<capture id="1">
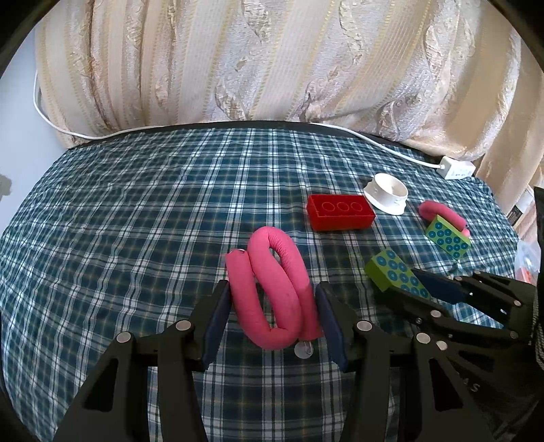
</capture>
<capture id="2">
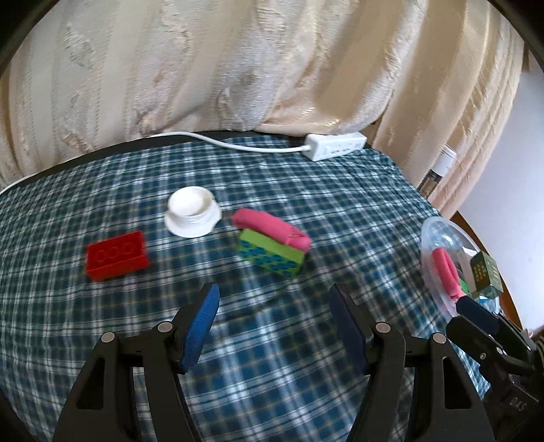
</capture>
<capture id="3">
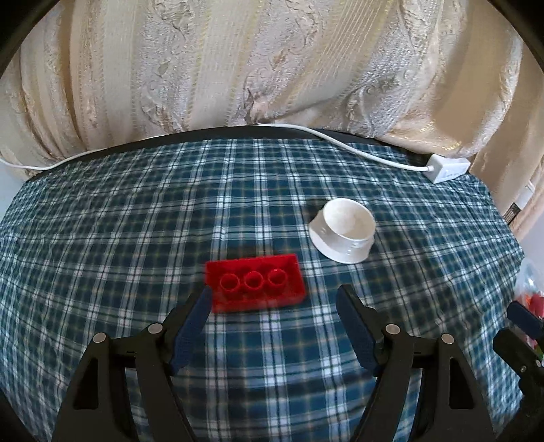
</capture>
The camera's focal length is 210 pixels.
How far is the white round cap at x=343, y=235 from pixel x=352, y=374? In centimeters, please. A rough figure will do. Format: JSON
{"result_cm": 11}
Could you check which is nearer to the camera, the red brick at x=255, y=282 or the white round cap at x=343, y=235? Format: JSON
{"result": "red brick"}
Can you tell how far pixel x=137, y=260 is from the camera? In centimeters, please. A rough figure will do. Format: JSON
{"result_cm": 16}
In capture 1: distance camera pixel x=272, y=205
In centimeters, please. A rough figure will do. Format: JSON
{"result_cm": 22}
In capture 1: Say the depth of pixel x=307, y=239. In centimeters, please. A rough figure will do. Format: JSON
{"result_cm": 19}
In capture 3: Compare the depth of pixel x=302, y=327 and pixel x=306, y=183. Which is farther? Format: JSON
{"result": "pixel x=306, y=183"}
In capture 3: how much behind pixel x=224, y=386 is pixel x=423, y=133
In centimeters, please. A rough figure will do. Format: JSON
{"result_cm": 18}
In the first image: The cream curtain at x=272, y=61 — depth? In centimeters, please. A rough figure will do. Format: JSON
{"result_cm": 29}
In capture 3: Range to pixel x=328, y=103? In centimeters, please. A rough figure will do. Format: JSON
{"result_cm": 27}
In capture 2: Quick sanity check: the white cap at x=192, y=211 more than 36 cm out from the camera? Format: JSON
{"result": false}
